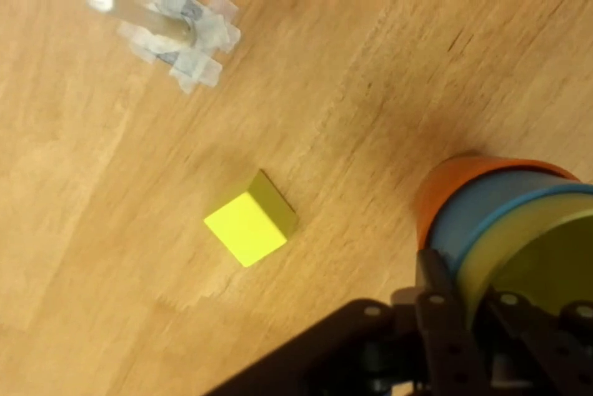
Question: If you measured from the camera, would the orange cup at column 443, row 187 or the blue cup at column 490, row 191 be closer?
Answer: blue cup

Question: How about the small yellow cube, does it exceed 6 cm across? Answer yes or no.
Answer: No

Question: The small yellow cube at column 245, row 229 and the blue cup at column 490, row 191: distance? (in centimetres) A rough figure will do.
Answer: 12

